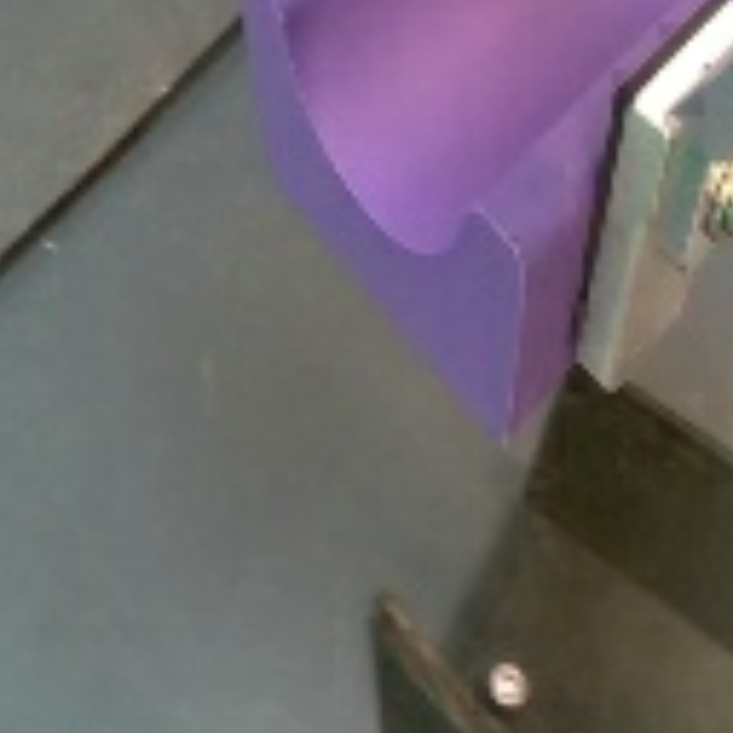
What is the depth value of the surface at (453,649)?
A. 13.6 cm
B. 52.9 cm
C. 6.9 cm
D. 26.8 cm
D

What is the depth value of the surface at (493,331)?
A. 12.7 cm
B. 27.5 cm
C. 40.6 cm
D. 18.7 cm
A

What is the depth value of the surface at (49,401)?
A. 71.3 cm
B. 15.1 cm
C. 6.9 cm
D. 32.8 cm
D

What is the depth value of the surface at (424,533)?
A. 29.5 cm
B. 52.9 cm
A

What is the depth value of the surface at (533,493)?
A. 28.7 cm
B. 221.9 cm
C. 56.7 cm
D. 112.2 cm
A

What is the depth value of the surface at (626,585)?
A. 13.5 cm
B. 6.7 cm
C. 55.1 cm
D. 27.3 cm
D

